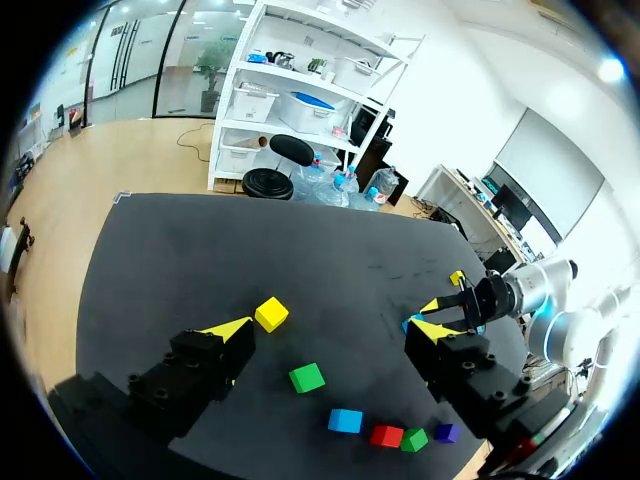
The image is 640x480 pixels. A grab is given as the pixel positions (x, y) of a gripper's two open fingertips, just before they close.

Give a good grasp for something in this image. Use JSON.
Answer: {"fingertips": [[256, 304], [283, 331]]}

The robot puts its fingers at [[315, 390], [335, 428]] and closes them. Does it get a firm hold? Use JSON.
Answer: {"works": false, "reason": "finger_hits_object"}

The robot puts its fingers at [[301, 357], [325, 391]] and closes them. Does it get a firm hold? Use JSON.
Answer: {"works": true}

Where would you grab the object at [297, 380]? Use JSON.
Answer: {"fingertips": [[285, 386], [321, 372]]}

